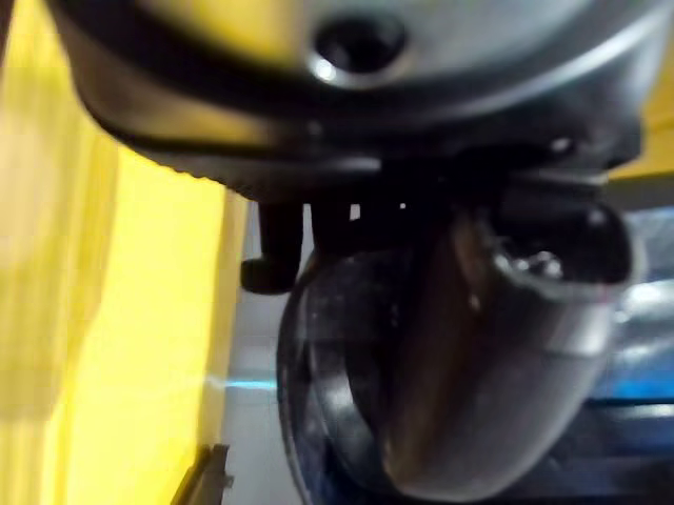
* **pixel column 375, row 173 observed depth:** 5cm
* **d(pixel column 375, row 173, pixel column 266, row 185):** 2cm
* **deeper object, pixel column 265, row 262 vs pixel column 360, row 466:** Pixel column 265, row 262
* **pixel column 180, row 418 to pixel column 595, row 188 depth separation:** 34cm
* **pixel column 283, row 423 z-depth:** 9cm
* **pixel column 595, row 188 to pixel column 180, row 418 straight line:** 46cm
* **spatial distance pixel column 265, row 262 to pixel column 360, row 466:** 8cm
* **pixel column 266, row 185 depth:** 6cm
